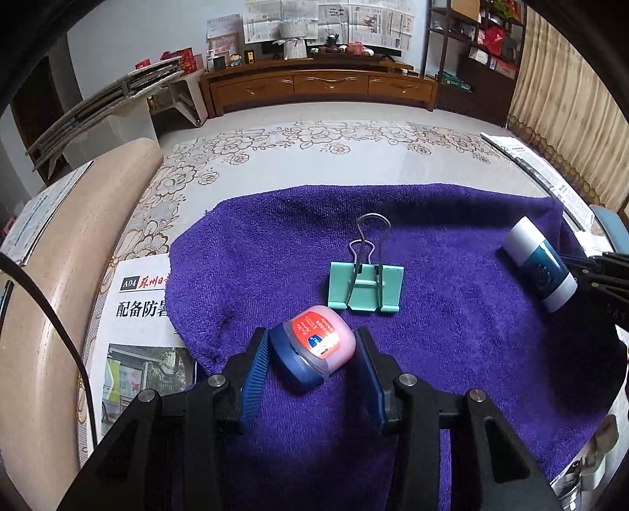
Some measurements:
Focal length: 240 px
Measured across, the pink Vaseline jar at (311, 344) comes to 4 cm.
